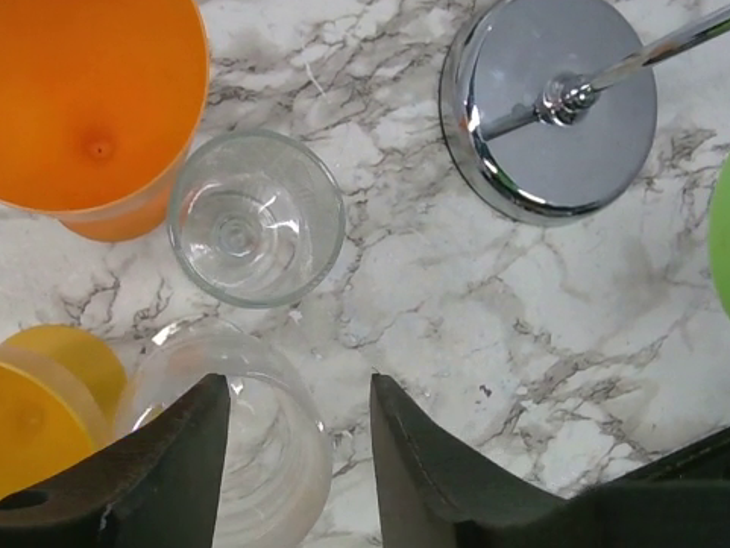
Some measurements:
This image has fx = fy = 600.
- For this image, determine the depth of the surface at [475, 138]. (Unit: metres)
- 0.357 m.
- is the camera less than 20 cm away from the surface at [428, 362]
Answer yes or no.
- No.
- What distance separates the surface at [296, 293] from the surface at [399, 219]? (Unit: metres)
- 0.148 m.
